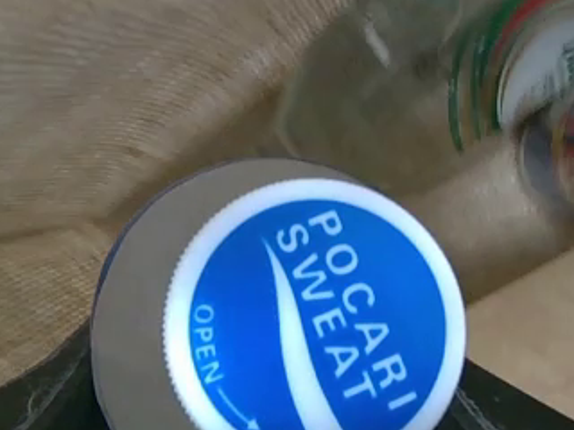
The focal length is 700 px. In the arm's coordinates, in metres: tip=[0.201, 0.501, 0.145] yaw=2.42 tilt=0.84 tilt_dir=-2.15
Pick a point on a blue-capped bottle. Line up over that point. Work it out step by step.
Blue-capped bottle: at (309, 332)
Where the gripper would land: (260, 321)
Error right in the picture ≈ 0.018 m
Error up in the picture ≈ 0.013 m
Picture right, in the arm's axes = (cos(yaw), sin(yaw)) = (cos(2.42), sin(2.42)) = (-0.751, 0.661)
Picture up, in the arm's axes = (-sin(yaw), cos(yaw)) = (-0.661, -0.751)
Move = error right × picture right + error up × picture up = 0.018 × (-0.751, 0.661) + 0.013 × (-0.661, -0.751) = (-0.022, 0.002) m
Goal = tip + move = (0.201, 0.501) + (-0.022, 0.002) = (0.179, 0.503) m
Length of the move = √((-0.022)² + 0.002²) = 0.022 m
Lined up before moving (within 0.02 m)? 0.022 ≥ 0.02, so no
